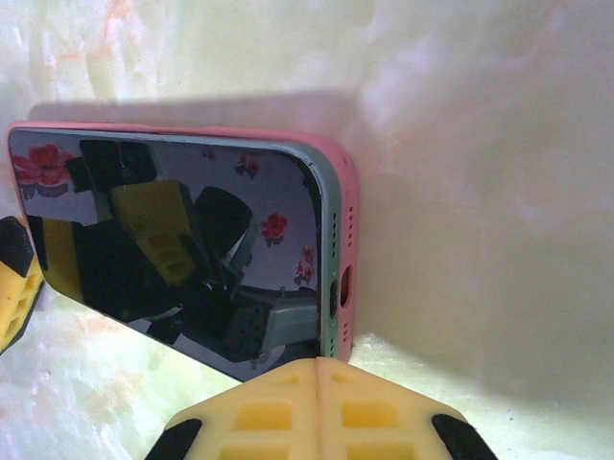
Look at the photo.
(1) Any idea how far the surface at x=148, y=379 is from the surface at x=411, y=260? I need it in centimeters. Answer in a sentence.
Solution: Between the surface at x=148, y=379 and the surface at x=411, y=260, the distance is 14.1 centimeters.
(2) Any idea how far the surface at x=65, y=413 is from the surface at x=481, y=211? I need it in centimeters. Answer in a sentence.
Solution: Between the surface at x=65, y=413 and the surface at x=481, y=211, the distance is 27.2 centimeters.
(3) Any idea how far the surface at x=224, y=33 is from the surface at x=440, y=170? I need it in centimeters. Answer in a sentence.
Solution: Between the surface at x=224, y=33 and the surface at x=440, y=170, the distance is 6.8 centimeters.
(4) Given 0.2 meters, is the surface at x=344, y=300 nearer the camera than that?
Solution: Yes
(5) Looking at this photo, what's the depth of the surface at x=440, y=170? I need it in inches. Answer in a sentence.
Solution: The surface at x=440, y=170 is at a depth of 3.3 inches.
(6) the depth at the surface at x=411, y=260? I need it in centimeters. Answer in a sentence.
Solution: The surface at x=411, y=260 sits 9.2 centimeters from the camera.
